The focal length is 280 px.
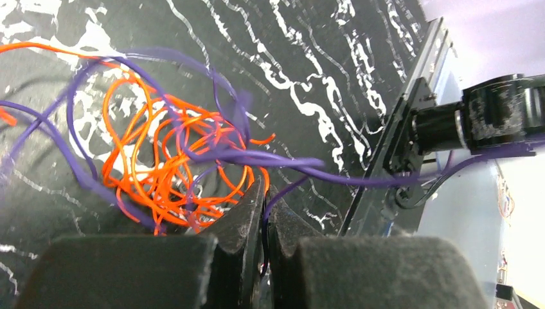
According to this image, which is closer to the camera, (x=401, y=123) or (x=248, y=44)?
(x=248, y=44)

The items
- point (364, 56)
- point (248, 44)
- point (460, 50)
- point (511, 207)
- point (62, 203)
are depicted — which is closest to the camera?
point (62, 203)

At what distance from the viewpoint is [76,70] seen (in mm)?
145

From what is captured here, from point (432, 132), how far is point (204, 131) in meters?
0.310

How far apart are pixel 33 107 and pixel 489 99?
395 millimetres

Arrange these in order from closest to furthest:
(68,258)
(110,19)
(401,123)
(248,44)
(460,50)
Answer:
(68,258), (110,19), (248,44), (401,123), (460,50)

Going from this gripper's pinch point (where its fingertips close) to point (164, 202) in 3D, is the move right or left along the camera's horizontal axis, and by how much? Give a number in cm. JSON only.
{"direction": "left", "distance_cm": 6.0}

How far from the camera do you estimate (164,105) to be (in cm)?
17.4

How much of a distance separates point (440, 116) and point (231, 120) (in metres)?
0.291

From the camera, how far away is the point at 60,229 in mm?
134

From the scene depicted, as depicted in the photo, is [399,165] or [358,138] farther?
[399,165]

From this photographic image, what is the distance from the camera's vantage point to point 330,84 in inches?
11.30

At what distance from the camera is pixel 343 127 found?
293 millimetres

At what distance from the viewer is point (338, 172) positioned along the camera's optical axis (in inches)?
11.01

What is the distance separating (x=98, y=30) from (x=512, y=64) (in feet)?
2.232

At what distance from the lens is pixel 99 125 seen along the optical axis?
15.0 centimetres

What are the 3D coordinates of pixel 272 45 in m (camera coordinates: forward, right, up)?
(0.241, 0.005, 0.097)

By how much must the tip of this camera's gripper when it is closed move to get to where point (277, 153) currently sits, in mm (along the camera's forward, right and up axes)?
(80, 10, 21)

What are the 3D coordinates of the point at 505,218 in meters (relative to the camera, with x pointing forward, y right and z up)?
(0.696, 0.604, -0.155)

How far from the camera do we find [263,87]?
0.228 metres

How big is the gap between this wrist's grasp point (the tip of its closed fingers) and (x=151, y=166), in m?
0.069

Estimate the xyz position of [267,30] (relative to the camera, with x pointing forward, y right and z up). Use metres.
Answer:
(0.238, 0.000, 0.109)

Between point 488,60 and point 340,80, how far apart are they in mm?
442

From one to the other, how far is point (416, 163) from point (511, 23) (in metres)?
0.344

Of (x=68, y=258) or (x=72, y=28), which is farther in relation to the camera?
(x=72, y=28)

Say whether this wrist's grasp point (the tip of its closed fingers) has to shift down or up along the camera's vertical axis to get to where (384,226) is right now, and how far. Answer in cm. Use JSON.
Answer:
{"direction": "down", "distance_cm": 6.4}

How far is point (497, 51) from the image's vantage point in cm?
51.9
